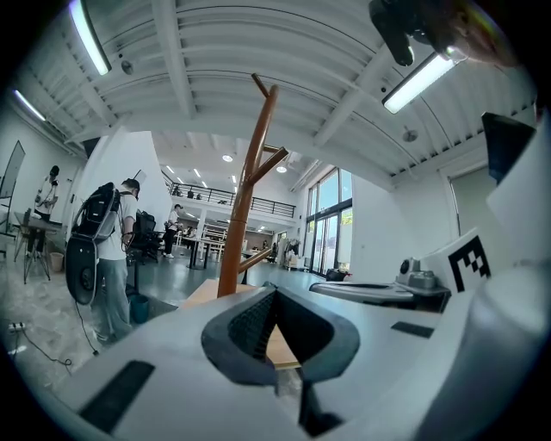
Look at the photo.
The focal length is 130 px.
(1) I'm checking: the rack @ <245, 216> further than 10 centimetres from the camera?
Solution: Yes.
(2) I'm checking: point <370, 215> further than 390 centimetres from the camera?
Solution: No.
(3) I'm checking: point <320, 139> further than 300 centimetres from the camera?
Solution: No.
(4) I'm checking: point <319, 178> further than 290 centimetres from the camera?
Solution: Yes.
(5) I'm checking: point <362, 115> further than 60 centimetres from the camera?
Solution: Yes.
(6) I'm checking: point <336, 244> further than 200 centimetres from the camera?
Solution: Yes.
